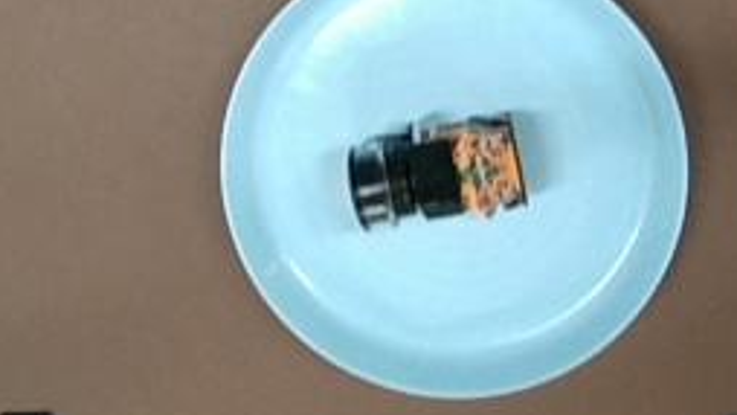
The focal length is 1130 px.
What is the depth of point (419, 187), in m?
0.428
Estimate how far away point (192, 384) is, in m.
0.483
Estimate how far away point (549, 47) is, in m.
0.446
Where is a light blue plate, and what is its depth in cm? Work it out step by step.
Location: (436, 27)
Opposite edges: (221, 168), (686, 168)
Span in pixels = 686 − 221 = 465 px
Actual span ≈ 18.4 cm
Depth = focal length × actual span ÷ span in pixels = 1130 × 18.4 ÷ 465 = 44.7 cm
